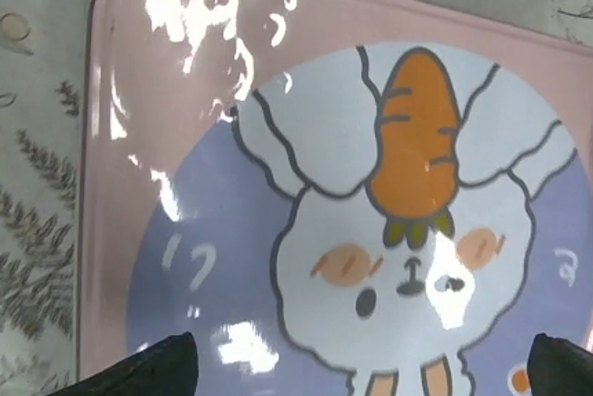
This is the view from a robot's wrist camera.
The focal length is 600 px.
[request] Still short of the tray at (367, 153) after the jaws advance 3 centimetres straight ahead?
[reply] Yes.
